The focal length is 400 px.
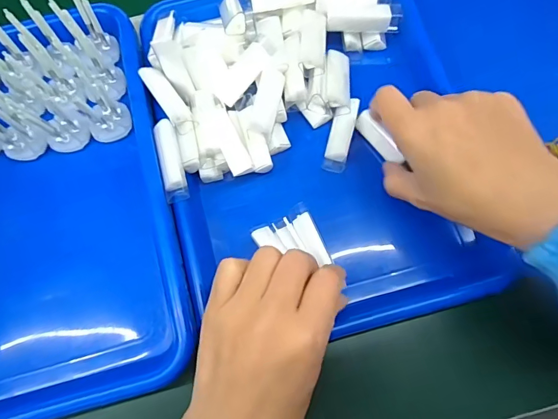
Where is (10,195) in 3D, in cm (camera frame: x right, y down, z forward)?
(-24.5, -1.3, 36.3)

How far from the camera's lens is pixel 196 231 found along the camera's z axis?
1.062ft

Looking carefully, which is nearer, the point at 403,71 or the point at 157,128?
the point at 157,128

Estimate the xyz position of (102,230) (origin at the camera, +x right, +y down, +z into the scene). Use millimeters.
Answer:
(-172, 20, 389)

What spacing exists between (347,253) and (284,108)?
13.4cm

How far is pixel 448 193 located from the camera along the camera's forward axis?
0.836 feet

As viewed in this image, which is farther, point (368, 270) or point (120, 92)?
point (120, 92)

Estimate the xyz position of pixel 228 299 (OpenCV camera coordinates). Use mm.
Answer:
(-30, 54, 240)

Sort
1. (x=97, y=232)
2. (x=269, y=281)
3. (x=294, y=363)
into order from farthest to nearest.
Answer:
1. (x=97, y=232)
2. (x=269, y=281)
3. (x=294, y=363)

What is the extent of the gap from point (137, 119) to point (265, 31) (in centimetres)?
13.7

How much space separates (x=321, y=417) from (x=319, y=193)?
0.186 metres

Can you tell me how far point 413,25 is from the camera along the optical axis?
1.173 feet

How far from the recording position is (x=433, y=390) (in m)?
0.340

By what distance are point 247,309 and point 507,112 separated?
200 millimetres

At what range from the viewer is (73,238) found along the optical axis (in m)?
0.381

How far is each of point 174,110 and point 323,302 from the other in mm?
203

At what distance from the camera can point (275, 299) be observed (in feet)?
0.757

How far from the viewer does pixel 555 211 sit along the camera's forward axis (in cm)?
21.8

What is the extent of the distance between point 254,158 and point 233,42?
104 mm

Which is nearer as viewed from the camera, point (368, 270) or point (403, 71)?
point (368, 270)

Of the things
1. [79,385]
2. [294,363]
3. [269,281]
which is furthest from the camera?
[79,385]

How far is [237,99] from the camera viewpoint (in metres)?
0.345

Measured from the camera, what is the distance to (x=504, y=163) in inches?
9.32
